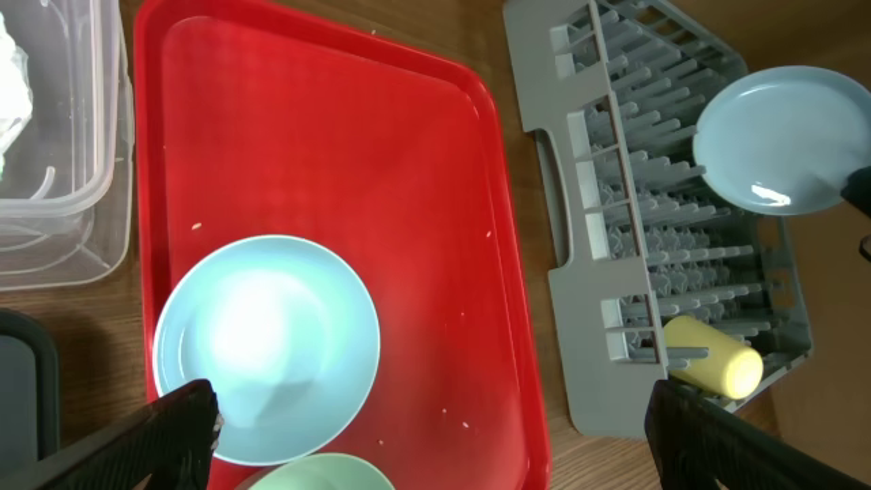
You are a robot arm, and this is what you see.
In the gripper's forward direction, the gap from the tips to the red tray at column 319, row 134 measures 25.6 cm.
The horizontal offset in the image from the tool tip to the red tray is 8.6 cm left.
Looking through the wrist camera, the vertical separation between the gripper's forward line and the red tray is 0.4 cm up.
